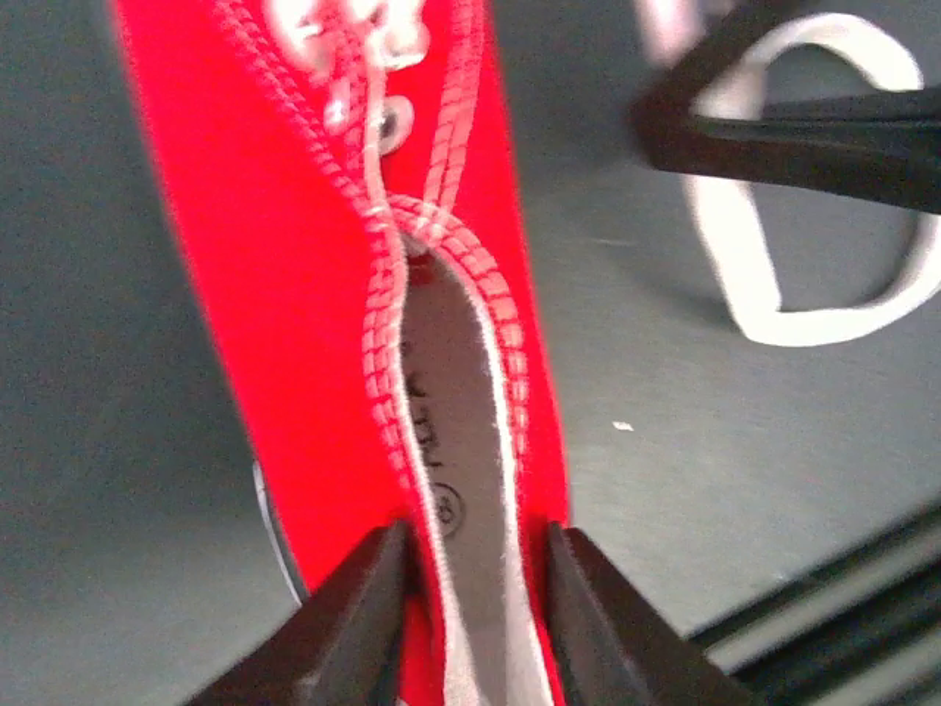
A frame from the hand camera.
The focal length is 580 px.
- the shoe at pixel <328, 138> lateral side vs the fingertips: left
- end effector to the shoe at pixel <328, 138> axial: 3.9 centimetres
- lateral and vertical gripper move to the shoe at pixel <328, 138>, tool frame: left 2.7 centimetres and up 6.2 centimetres
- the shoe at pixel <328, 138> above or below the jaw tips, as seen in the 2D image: above
